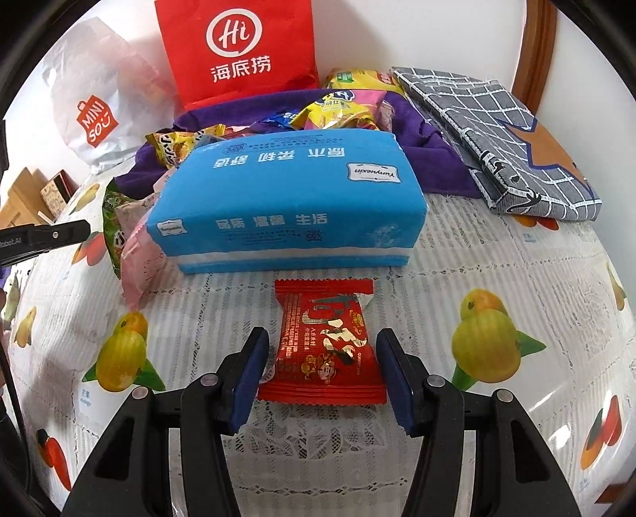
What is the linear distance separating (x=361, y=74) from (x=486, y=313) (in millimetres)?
403

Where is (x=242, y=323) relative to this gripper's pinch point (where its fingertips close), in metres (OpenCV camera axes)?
(-0.049, -0.005, 0.008)

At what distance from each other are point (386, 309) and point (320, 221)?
64 mm

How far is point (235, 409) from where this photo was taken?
0.07m

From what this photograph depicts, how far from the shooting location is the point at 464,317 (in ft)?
0.43

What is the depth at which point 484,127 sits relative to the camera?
24.2cm

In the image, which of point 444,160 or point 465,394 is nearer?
point 465,394

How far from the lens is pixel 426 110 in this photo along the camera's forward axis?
25.3cm

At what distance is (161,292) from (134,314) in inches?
1.17

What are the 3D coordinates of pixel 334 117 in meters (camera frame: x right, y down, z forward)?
(0.009, -0.127, 0.175)

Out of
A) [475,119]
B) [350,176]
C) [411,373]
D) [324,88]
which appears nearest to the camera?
[411,373]

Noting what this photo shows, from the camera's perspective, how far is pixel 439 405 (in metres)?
0.06

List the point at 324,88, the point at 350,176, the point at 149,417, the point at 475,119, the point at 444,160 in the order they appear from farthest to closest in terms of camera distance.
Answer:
1. the point at 324,88
2. the point at 475,119
3. the point at 444,160
4. the point at 350,176
5. the point at 149,417

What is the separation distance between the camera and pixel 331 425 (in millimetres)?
101

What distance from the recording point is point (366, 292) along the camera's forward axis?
135mm

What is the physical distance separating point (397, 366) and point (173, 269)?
16.5 centimetres

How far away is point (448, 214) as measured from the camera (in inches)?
7.15

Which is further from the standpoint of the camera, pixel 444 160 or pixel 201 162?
pixel 444 160

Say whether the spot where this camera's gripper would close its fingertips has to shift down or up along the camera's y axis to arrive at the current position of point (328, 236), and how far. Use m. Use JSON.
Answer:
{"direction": "up", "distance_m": 0.054}

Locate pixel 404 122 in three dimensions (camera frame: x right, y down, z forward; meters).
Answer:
(0.089, -0.165, 0.225)

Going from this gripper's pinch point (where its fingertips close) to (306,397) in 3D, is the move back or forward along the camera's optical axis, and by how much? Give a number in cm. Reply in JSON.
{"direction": "back", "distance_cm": 3.3}

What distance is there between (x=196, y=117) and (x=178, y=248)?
30.9cm

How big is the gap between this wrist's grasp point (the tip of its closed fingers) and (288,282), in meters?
0.04

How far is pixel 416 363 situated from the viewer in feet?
0.28

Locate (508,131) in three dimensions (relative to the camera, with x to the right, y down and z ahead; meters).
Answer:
(0.288, -0.217, 0.251)

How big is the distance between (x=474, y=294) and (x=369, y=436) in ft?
0.36

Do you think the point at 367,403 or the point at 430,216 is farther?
the point at 430,216
